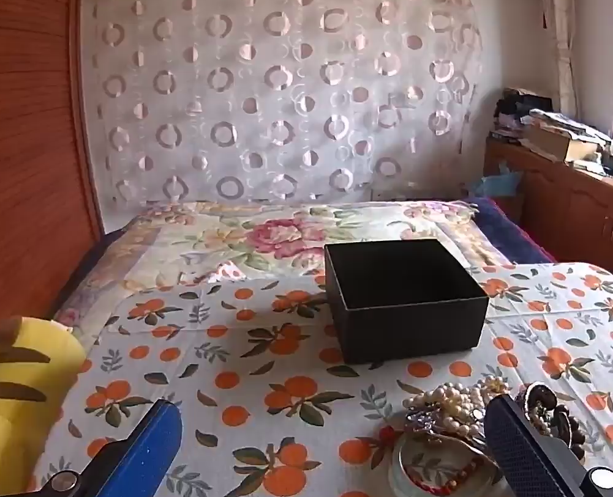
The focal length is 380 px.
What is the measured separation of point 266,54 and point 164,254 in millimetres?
1372

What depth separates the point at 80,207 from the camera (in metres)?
1.124

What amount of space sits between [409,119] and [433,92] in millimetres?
232

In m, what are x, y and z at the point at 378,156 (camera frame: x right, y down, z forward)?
(0.422, -0.559, 2.180)

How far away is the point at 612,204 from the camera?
1.174 metres

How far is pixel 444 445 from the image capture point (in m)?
0.221

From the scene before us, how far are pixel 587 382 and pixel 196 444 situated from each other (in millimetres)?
335

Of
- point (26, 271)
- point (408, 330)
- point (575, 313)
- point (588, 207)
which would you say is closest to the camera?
point (408, 330)

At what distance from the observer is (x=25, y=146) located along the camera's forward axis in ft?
2.596

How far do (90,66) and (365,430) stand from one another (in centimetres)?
238.2

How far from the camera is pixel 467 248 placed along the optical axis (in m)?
1.141

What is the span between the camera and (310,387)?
28.4 centimetres

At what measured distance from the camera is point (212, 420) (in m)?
0.255

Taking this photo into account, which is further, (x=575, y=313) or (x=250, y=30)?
(x=250, y=30)

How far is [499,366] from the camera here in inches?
11.34

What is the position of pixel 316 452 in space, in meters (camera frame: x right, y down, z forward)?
(0.005, 0.137, 0.227)

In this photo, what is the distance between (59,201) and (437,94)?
1993mm

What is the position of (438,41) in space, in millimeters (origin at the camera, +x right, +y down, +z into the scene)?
(742, -1250, 1882)

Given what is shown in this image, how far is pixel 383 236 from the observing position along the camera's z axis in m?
1.221

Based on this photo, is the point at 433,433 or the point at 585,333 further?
the point at 585,333

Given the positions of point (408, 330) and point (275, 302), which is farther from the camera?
point (275, 302)

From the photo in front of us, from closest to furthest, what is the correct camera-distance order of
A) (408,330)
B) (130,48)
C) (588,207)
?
(408,330), (588,207), (130,48)

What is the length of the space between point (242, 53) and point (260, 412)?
2.050 m
